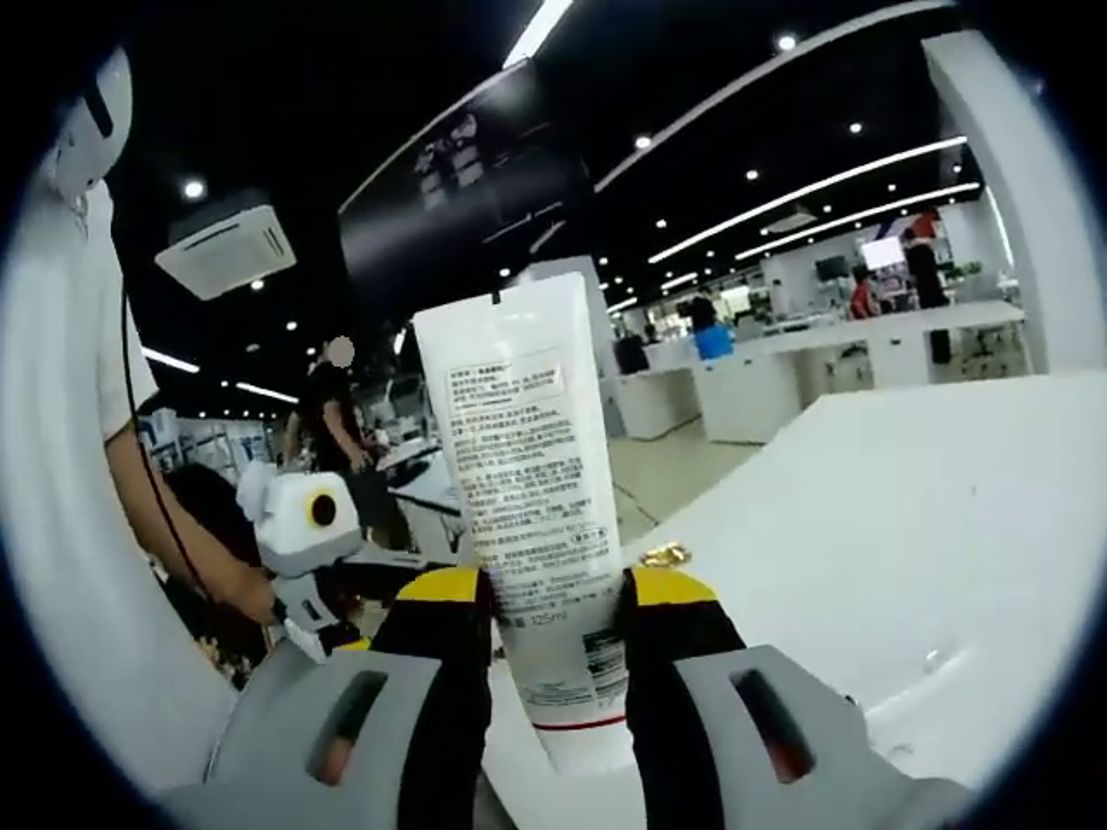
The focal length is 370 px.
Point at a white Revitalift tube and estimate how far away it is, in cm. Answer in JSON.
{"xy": [509, 363], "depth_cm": 9.5}
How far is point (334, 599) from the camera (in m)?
0.20
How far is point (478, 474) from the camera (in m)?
0.10
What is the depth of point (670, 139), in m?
2.59
